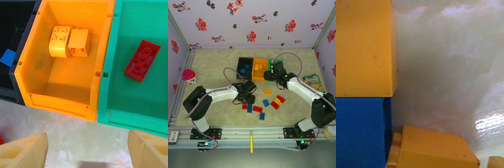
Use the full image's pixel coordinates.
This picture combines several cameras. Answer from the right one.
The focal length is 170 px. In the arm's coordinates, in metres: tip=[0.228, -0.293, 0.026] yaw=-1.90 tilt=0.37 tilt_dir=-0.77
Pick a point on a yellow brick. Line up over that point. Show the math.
Yellow brick: pixel (429, 161)
Going straight down, the gripper lands at: (435, 153)
Gap right in the picture ≈ -0.006 m
Gap up in the picture ≈ 0.008 m (measured parallel to the ground, though from here the point appears below the landing spot)
Picture right, in the arm's axes = (cos(yaw), sin(yaw)) = (cos(-1.90), sin(-1.90)) = (-0.323, -0.946)
Picture up, in the arm's axes = (-sin(yaw), cos(yaw)) = (0.946, -0.323)
Move = gap right × picture right + gap up × picture up = -0.006 × (-0.323, -0.946) + 0.008 × (0.946, -0.323) = (0.010, 0.003) m
Goal = tip + move = (0.228, -0.293) + (0.010, 0.003) = (0.238, -0.290) m
Distance to move = √(0.010² + 0.003²) = 0.010 m
Lined up before moving (within 0.02 m)? 0.010 < 0.02, so yes
